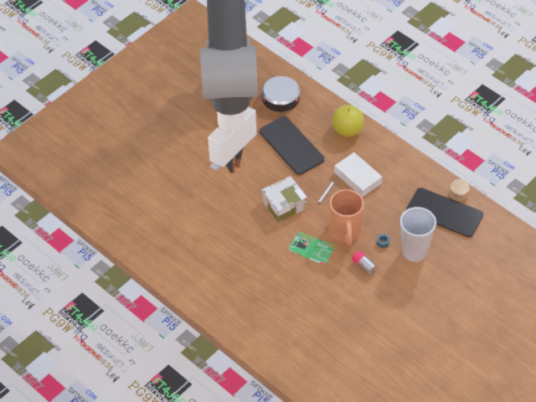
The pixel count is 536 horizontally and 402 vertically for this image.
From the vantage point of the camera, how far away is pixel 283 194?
2995mm

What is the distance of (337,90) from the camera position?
171.75 inches

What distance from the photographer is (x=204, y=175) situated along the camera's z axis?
308.0cm

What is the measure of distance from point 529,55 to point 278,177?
5.346ft

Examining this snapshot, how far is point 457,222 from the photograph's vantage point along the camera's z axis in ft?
9.798

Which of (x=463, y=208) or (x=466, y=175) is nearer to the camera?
(x=463, y=208)

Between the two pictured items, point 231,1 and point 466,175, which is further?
point 466,175

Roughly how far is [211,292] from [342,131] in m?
0.485

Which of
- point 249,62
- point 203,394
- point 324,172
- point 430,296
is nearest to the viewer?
point 249,62

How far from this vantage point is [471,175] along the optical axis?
4.155m

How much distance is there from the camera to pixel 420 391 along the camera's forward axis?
2.752 metres

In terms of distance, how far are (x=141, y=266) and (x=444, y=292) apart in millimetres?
622

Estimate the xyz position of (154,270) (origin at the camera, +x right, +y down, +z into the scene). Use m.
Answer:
(-0.233, 0.144, 2.930)

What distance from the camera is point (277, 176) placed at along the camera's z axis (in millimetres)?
3077

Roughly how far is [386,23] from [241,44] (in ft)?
6.845

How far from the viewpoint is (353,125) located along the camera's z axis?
309.4 centimetres

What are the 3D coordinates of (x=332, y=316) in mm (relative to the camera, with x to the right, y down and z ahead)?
(129, 231, 2858)
